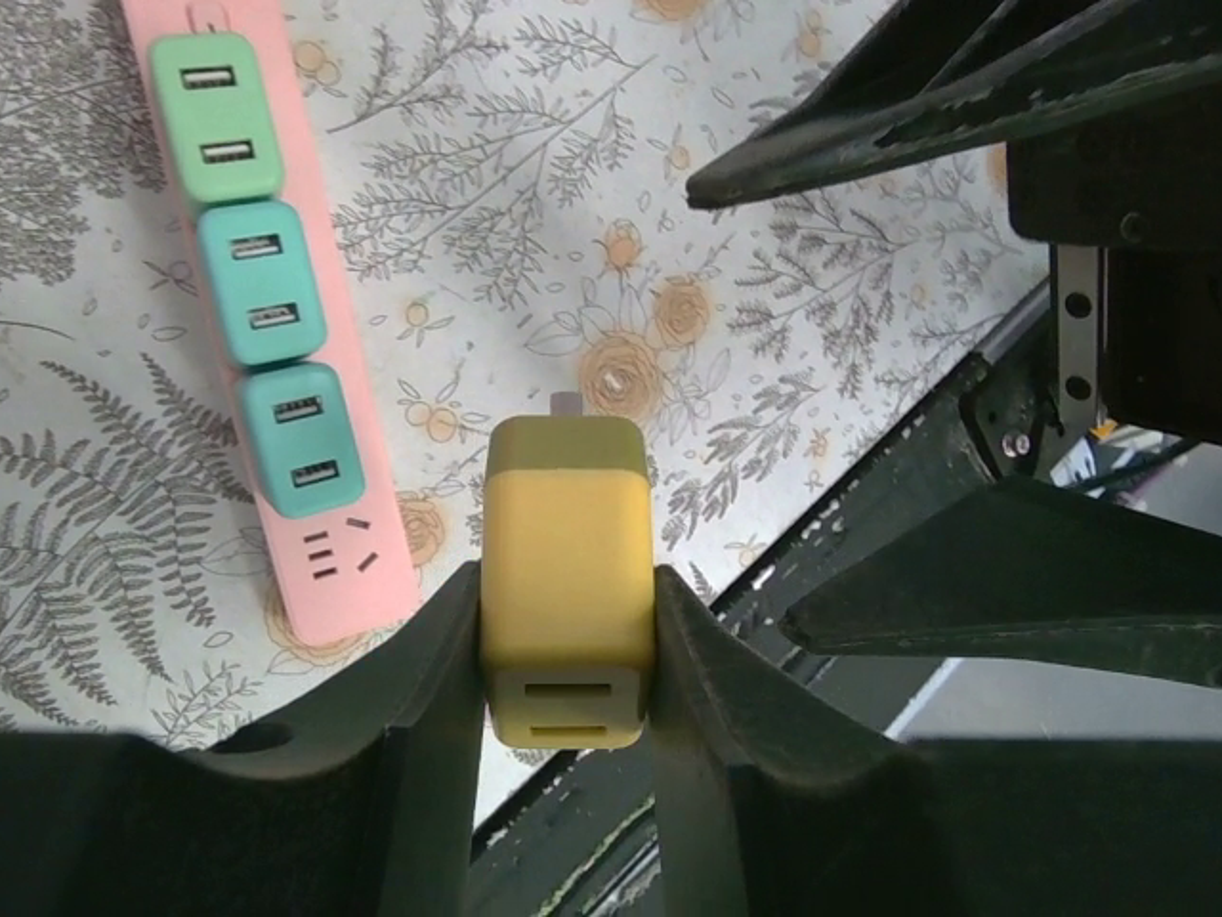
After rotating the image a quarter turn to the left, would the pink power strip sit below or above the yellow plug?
below
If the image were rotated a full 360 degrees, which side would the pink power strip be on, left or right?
left
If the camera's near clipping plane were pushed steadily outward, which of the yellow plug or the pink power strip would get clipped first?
the yellow plug
